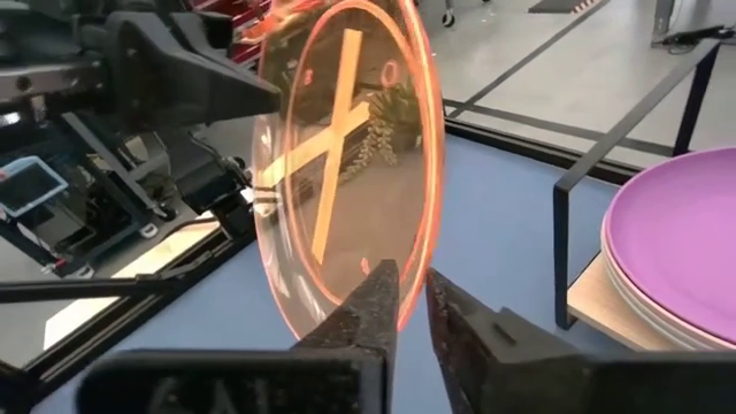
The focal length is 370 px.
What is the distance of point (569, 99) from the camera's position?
2.000m

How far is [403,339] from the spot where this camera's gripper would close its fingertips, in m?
0.305

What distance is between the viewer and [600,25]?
96.47 inches

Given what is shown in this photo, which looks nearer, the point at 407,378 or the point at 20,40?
the point at 20,40

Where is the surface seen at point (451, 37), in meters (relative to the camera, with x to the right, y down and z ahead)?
(0.689, -1.445, 3.123)

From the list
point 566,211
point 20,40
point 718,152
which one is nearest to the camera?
point 20,40

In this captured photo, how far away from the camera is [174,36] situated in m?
0.203

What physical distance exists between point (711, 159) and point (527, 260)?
18.1 centimetres

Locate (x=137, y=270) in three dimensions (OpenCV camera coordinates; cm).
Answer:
(-40.5, 10.7, 64.7)

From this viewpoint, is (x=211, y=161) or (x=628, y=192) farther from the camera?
(x=211, y=161)

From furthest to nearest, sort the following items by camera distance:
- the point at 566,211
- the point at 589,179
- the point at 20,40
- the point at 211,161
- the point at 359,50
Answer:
the point at 211,161 → the point at 589,179 → the point at 566,211 → the point at 20,40 → the point at 359,50

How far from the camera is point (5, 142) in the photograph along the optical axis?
5.94 inches

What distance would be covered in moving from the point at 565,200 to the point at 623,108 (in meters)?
1.988

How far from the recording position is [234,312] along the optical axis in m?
0.498

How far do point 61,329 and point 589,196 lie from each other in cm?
79.0

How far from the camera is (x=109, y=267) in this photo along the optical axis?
85.51 inches

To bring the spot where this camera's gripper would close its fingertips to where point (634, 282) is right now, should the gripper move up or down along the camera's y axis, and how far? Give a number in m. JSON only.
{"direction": "down", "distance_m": 0.033}

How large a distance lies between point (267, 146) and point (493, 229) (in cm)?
33.2

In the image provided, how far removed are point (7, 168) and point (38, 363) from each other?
1827 mm

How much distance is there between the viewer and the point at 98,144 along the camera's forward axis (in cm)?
213.6

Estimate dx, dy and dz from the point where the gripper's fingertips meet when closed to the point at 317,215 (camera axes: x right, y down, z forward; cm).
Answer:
(-3.3, -1.6, 5.3)

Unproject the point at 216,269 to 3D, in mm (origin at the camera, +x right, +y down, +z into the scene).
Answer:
(-236, 93, 575)

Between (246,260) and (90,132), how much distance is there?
6.977 ft

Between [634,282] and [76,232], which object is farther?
[76,232]

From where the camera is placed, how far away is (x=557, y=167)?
0.500m

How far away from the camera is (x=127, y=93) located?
18.3 centimetres

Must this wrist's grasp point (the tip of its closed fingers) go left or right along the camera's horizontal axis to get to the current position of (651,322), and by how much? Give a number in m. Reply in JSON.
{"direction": "right", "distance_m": 0.186}
